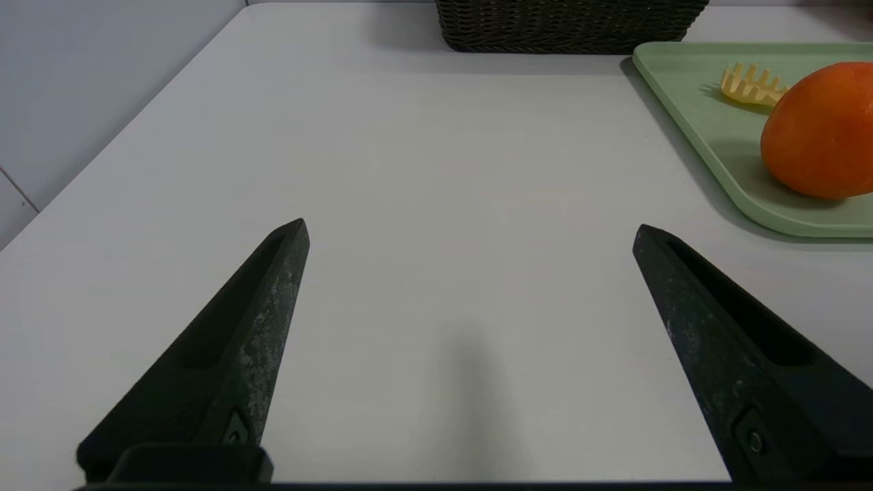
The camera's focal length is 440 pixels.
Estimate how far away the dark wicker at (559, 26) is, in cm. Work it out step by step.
Real size ~ 23.1 cm
Edge pixels: (441, 26), (688, 26)
Size in pixels = 688 - 441 = 247 px
Depth = focal length * real size / size in pixels = 440 * 23.1 / 247 = 41.1 cm
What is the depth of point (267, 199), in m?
0.27
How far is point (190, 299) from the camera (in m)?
0.22
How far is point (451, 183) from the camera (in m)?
0.28
